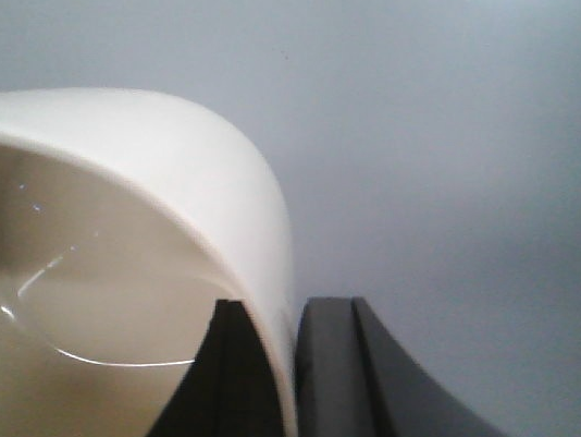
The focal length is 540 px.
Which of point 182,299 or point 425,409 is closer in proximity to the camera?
point 425,409

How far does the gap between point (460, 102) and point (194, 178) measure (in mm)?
1126

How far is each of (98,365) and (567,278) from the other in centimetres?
112.3

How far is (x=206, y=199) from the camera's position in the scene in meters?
0.11

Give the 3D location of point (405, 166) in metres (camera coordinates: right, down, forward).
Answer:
(0.239, -0.109, 1.120)

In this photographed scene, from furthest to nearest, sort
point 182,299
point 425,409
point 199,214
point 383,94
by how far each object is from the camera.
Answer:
point 383,94
point 182,299
point 199,214
point 425,409

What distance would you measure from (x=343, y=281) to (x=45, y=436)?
38.69 inches

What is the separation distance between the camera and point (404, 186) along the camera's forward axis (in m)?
1.15

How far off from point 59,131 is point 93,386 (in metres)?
0.08

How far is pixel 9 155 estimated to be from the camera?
15.0cm

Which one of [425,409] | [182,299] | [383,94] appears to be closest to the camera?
[425,409]

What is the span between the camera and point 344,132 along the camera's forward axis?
0.95 m

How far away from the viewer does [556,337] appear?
1086 mm

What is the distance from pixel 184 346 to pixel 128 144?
0.231 feet

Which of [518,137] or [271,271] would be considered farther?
[518,137]

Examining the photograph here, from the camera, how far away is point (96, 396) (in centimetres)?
17.8

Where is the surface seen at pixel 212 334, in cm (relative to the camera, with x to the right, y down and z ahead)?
(-1.4, 2.1, 10.1)

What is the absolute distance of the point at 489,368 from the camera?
1080 mm

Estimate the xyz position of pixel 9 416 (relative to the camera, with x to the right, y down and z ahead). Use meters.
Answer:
(-0.089, 0.062, 0.174)

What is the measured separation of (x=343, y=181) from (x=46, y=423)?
844 millimetres

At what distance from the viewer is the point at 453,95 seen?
1157 millimetres

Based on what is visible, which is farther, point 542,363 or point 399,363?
point 542,363

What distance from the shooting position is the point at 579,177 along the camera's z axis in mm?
1160
